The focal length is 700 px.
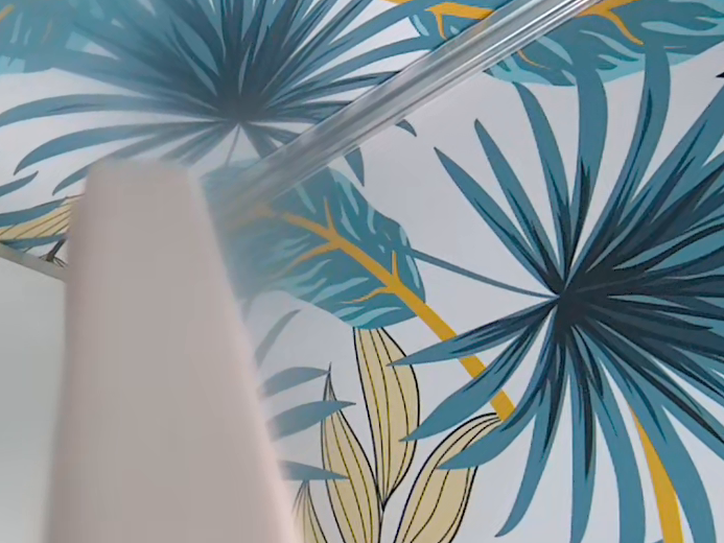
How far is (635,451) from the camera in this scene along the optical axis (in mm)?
714

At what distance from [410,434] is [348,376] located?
0.272 ft

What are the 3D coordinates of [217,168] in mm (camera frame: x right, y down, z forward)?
(-167, -113, 817)

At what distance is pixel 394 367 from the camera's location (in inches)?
30.75

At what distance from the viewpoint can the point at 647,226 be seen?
29.86 inches

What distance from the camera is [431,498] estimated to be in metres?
0.74

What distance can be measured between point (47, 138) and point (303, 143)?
0.31m

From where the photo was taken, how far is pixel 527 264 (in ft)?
2.54

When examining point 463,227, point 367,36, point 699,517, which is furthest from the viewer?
point 463,227

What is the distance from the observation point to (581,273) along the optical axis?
2.502ft

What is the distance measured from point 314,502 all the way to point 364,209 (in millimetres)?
306

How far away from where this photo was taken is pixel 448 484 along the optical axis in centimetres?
74.4

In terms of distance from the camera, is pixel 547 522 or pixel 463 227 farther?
pixel 463 227

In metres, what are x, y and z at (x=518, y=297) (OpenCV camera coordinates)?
(0.137, 0.025, 0.770)

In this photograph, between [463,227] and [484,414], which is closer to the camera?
[484,414]

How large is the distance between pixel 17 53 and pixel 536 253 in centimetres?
51.9

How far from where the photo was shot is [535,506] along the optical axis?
722 millimetres

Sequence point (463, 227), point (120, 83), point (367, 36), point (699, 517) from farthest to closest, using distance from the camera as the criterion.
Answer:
point (463, 227), point (367, 36), point (699, 517), point (120, 83)

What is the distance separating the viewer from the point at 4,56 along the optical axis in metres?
0.52

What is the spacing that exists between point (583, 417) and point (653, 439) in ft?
0.17

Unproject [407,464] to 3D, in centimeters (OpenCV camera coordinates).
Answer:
(3.8, 18.3, 75.7)

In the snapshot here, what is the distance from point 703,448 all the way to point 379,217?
0.34m

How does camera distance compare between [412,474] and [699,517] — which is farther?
[412,474]
